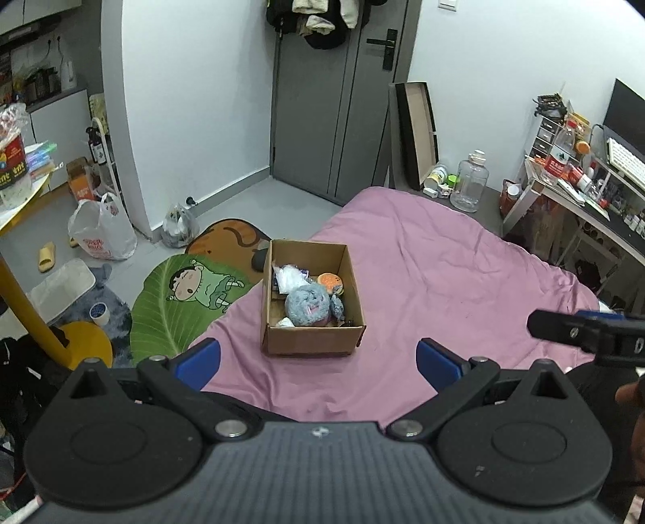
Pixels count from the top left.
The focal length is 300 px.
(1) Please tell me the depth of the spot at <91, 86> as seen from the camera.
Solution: approx. 1211 mm
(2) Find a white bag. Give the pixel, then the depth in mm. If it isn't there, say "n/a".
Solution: <289, 278>, 536 mm
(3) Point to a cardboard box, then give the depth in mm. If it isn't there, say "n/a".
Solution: <315, 343>, 463 mm
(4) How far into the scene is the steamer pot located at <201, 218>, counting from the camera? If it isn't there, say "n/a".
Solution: n/a
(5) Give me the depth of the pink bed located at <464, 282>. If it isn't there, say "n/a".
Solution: approx. 657 mm
